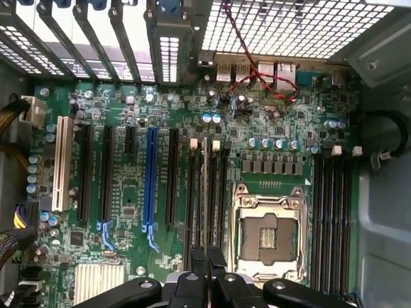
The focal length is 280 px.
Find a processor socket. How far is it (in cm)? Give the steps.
Pixel: (269, 238)
Edges: (232, 233), (306, 238)
Apparent size = sqrt((306 - 232)^2 + (238 - 233)^2) = 74 px
Real size ≈ 7.4 cm
Depth = focal length * real size / apparent size = 280 * 7.4 / 74 = 28.0 cm
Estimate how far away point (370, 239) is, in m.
0.263
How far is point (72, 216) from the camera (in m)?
0.265
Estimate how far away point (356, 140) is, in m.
0.281
